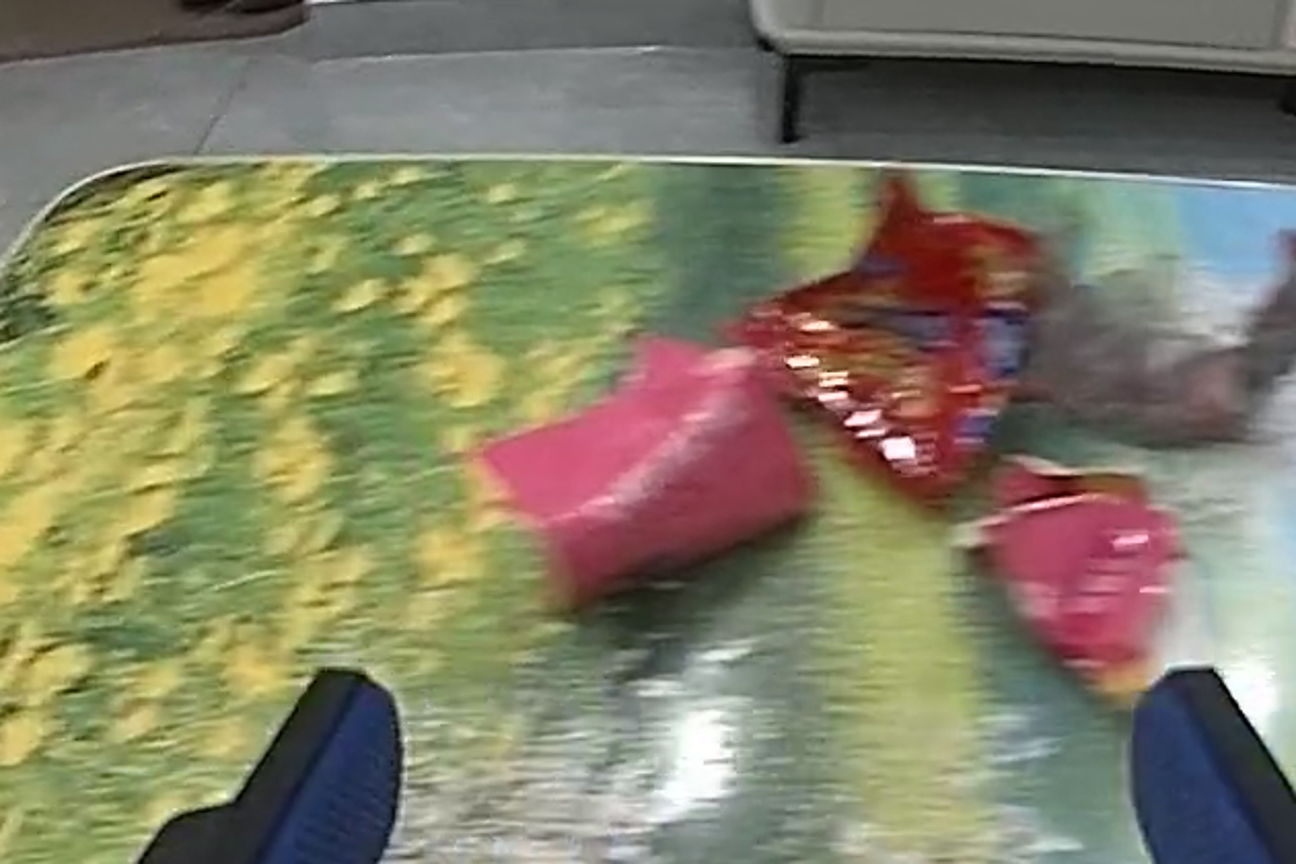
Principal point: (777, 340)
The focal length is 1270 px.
- Determine the 3D coordinates of the pink crumpled packet in the camera frame, defined as x right, y down, z forward, and express them in centimeters.
= (-2.4, 2.7, 26.2)
